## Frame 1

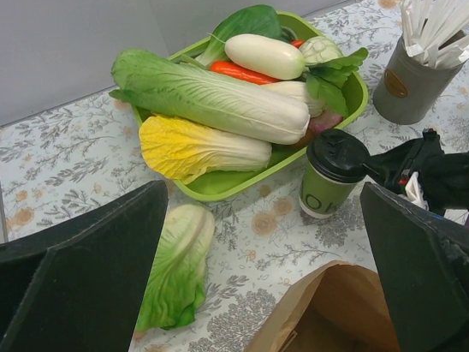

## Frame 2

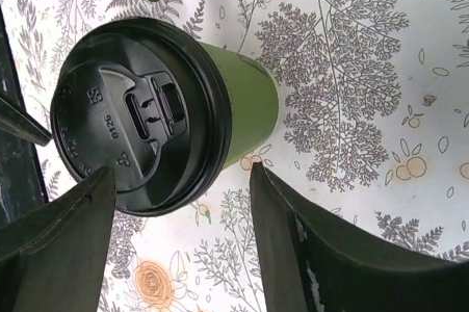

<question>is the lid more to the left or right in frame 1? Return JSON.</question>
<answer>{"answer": "right"}</answer>
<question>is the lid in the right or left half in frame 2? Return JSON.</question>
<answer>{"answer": "left"}</answer>
